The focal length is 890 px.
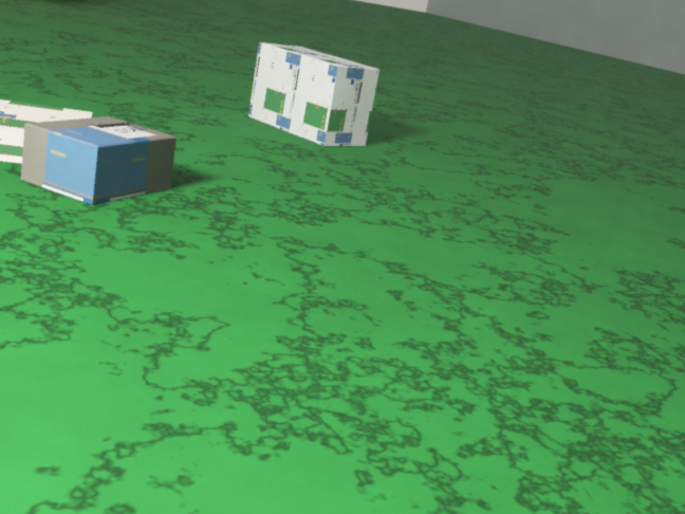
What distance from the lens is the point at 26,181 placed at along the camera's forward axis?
558 mm

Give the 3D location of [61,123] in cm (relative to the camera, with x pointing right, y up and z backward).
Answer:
(-17.8, 8.5, -56.7)

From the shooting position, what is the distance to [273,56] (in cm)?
88.6

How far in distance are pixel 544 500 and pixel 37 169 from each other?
381 millimetres

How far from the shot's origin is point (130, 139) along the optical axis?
55.9cm

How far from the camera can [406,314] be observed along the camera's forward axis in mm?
457

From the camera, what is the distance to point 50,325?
371 mm

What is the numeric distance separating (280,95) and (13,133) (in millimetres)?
289

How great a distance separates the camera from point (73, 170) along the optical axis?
53.9 cm

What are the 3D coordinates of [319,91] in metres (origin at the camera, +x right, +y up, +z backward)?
(-0.021, 0.156, -0.842)

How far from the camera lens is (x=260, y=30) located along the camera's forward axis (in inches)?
79.03

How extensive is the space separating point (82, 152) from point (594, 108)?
1318 mm

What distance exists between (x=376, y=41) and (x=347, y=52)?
0.485 m

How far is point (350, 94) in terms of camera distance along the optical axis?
0.844m

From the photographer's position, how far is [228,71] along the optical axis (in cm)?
123.7

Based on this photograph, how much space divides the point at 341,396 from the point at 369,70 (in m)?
0.547

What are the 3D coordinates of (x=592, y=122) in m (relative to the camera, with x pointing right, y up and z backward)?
(0.406, 0.219, -1.447)

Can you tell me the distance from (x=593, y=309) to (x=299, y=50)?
48.3 centimetres
